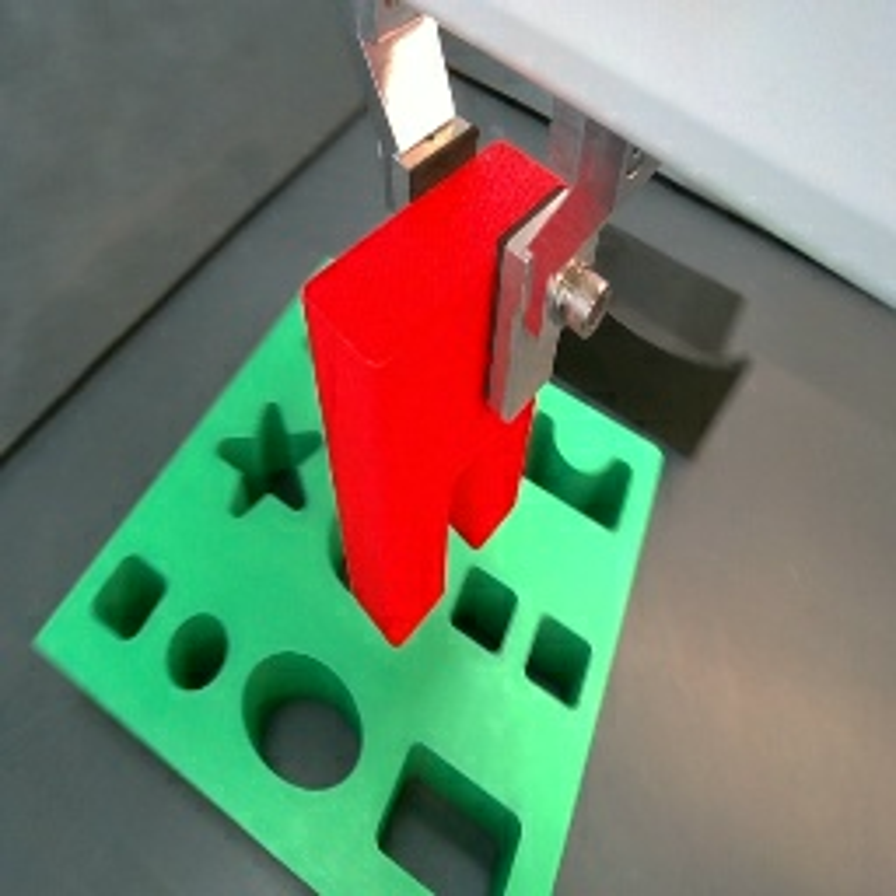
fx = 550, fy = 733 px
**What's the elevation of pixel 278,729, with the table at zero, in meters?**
0.000 m

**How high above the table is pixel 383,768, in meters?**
0.049 m

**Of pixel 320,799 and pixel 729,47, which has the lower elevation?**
Pixel 320,799

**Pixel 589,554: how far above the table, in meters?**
0.048 m

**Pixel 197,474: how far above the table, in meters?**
0.050 m

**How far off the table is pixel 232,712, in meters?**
0.050 m

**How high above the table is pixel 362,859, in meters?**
0.049 m

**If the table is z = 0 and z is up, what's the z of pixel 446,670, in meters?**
0.049 m

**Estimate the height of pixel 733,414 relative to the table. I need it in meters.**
0.000 m

